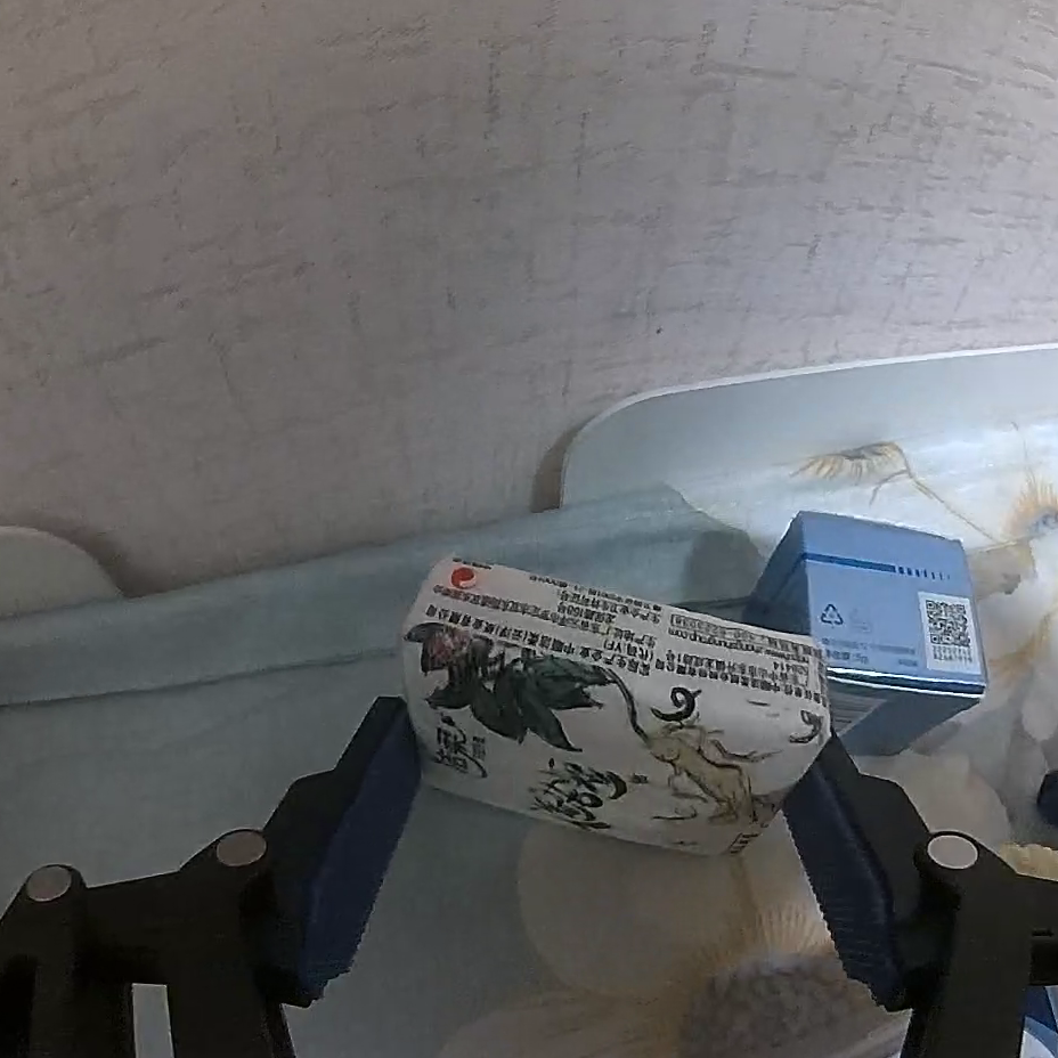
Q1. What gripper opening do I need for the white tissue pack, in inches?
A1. 2.4

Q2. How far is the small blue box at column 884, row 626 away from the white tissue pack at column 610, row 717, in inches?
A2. 2.4

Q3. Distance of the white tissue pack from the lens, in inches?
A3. 3.8

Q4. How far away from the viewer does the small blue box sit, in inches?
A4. 4.9

